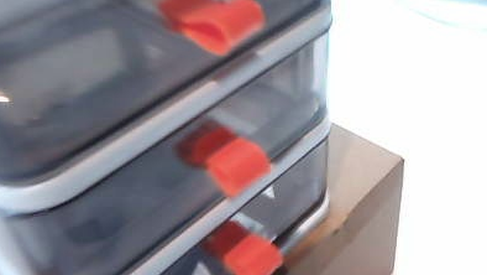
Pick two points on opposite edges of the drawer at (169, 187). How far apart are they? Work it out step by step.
Real span ≈ 12.1 cm
Endpoints: (28, 260), (325, 109)
Apparent span = sqrt((325 - 28)^2 + (260 - 109)^2) = 333 px
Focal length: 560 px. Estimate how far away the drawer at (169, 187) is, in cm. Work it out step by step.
Distance from the camera = focal length * real span / apparent span = 560 * 12.1 / 333 = 20.3 cm
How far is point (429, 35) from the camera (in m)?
0.53
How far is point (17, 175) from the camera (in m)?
0.14
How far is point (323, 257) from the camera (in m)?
0.26
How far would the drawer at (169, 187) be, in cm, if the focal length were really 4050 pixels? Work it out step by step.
Distance from the camera = focal length * real span / apparent span = 4050 * 12.1 / 333 = 147.2 cm
